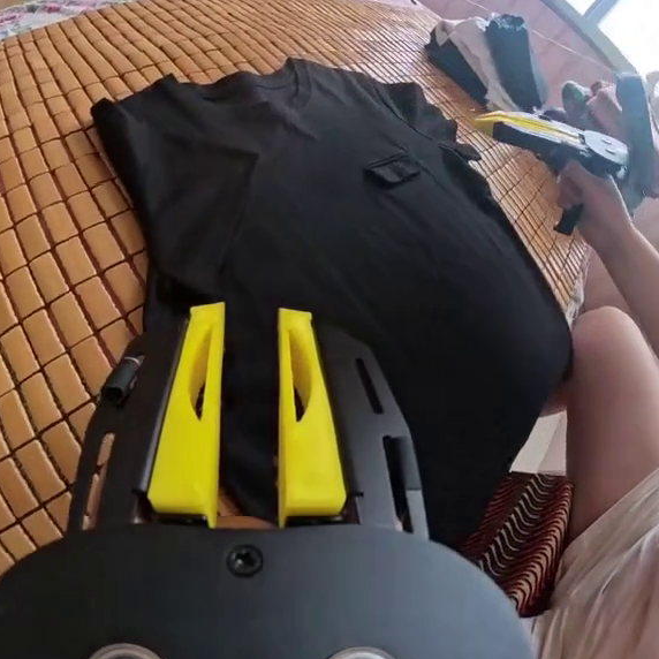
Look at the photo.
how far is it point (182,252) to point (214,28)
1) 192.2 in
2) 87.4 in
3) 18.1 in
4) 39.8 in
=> 3)
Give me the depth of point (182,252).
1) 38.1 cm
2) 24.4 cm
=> 2)
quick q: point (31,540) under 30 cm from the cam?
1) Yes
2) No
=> 1)
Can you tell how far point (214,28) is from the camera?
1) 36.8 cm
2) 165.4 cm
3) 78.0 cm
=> 1)
